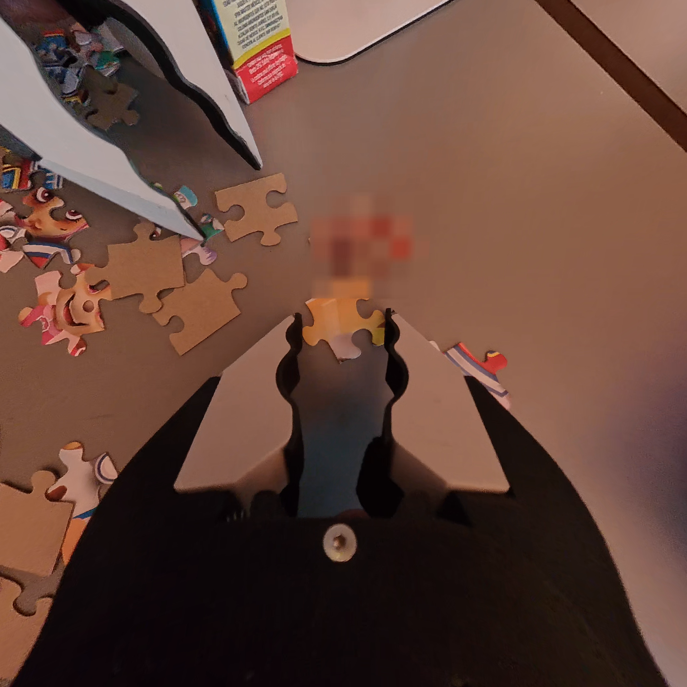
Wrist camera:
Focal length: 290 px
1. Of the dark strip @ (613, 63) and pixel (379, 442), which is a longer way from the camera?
dark strip @ (613, 63)
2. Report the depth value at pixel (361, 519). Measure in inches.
2.1
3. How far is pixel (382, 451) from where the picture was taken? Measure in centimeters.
14.4
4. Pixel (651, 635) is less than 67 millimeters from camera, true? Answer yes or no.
no
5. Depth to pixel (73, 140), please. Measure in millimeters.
107
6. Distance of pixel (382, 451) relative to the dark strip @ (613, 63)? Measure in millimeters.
284
